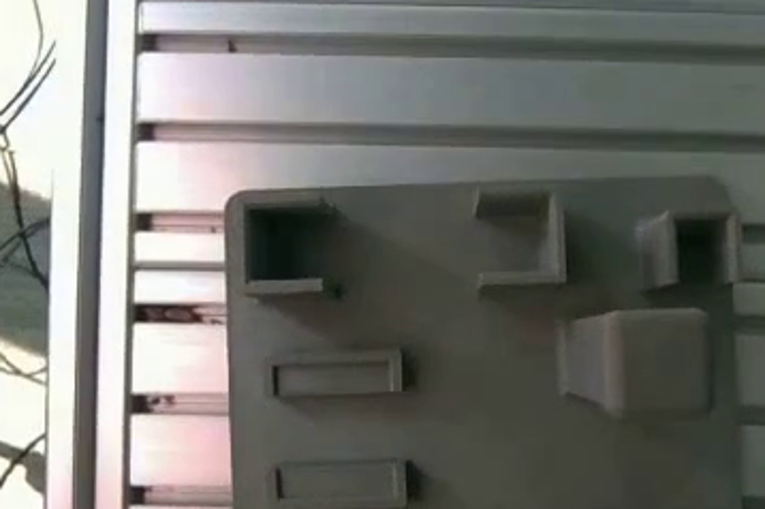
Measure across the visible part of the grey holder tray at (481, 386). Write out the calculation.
Real span ≈ 21.4 cm
Edge pixels: (233, 438), (735, 423)
Apparent span = √((735 − 233)² + (438 − 423)²) = 502 px
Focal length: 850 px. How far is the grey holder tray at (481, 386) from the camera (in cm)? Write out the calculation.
Depth = focal length × real span / apparent span = 850 × 21.4 / 502 = 36.2 cm
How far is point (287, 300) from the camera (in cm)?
35.7
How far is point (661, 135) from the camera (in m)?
0.369
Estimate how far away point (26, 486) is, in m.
1.195
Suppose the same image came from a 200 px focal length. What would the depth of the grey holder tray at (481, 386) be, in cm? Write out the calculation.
Depth = focal length × real span / apparent span = 200 × 21.4 / 502 = 8.5 cm
